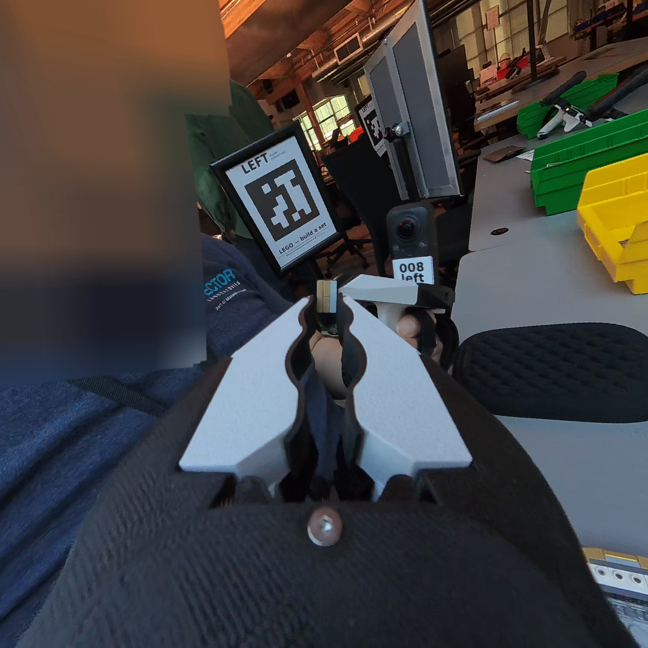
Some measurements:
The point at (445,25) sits 493 cm from the camera.
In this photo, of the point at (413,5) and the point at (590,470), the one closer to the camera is the point at (590,470).
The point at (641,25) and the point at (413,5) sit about 570 cm from each other.
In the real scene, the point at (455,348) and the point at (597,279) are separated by 31 cm, point to point.
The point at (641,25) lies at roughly 345 cm from the camera.
